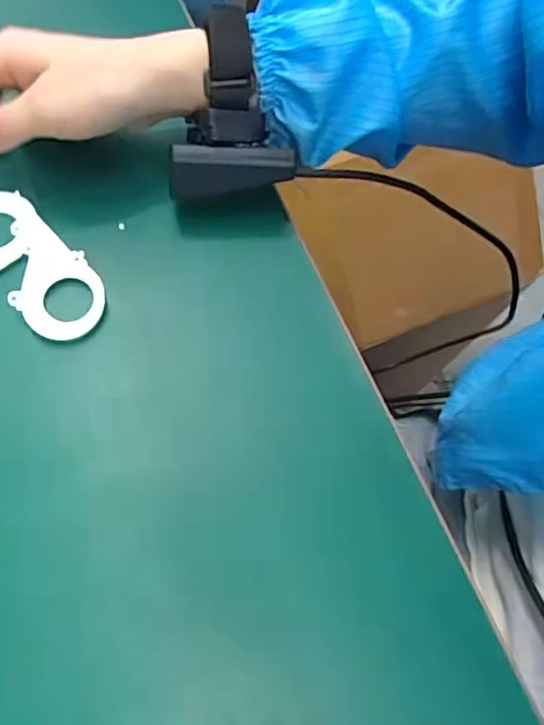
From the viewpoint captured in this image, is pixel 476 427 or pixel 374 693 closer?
pixel 476 427

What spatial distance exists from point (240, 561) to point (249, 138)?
32.6 centimetres

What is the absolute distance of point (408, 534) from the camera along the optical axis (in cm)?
48.5

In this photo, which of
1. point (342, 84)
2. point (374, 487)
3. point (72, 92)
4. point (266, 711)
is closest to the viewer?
point (72, 92)

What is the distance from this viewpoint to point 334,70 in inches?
12.05

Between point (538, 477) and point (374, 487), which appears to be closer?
point (538, 477)

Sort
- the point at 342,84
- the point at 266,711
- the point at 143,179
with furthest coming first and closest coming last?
the point at 266,711 > the point at 143,179 > the point at 342,84

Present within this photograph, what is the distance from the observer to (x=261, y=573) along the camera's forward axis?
18.82 inches

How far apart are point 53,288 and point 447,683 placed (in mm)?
377

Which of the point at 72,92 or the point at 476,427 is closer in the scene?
the point at 72,92

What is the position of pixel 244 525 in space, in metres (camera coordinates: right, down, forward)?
(-0.026, 0.134, 0.489)

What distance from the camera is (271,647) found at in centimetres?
45.3

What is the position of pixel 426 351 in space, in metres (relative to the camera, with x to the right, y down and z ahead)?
(0.161, -0.013, 0.668)

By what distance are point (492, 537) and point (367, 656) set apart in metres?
0.140

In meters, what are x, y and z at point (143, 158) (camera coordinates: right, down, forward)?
(-0.082, -0.128, 0.359)

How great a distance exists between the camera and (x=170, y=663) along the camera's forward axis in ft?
1.438

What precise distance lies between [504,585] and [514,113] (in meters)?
0.271

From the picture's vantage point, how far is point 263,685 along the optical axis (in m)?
0.437

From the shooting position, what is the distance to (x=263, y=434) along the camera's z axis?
500mm

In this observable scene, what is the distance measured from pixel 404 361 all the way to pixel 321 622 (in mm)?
305

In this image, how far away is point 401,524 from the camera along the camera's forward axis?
19.22 inches

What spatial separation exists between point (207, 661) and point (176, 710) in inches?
1.53

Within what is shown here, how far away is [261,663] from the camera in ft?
1.465
